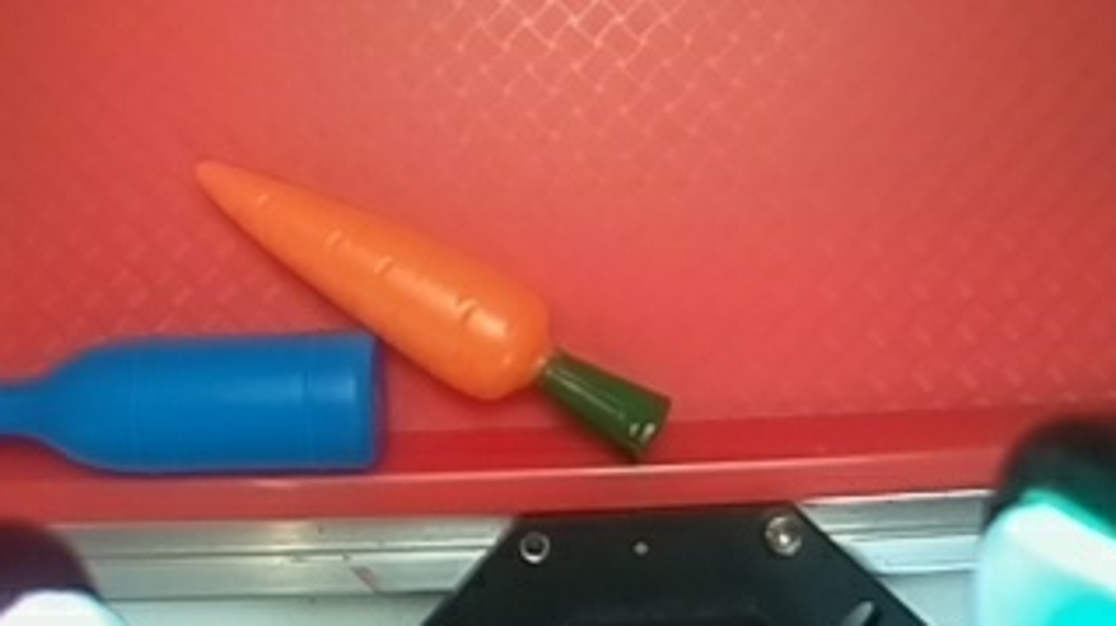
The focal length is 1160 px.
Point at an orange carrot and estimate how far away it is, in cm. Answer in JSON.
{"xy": [460, 316], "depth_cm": 25.7}
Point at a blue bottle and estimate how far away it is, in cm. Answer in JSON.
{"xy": [155, 403], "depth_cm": 25.0}
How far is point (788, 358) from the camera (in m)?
0.287
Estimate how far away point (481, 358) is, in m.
0.257
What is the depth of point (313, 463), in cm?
25.4
